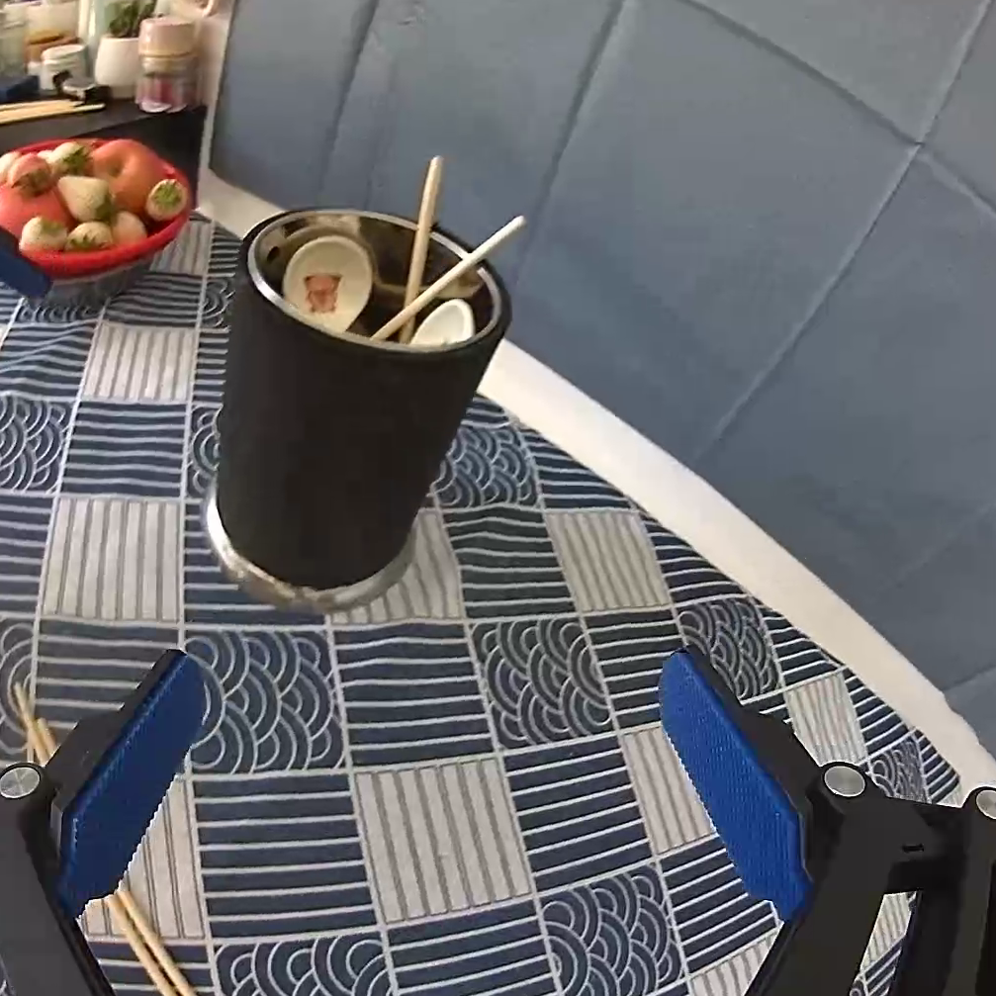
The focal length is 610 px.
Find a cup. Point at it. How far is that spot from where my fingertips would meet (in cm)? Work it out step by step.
Where the fingertips would meet: at (428, 657), depth ~ 12.9 cm
Cup: at (342, 434), depth ~ 21.7 cm
Ahead = object depth - fingertip depth = 21.7 - 12.9 = 8.8 cm
Right of the fingertips ~ -3.0 cm
Down from the fingertips ~ -5.6 cm
Total distance = sqrt(ahead**2 + right**2 + down**2) = sqrt(8.8**2 + (-3.0)**2 + (-5.6)**2) = 10.9 cm
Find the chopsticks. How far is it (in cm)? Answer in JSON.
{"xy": [157, 967], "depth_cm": 17.1}
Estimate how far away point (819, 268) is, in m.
0.310
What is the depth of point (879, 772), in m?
0.325
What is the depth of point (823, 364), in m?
0.341
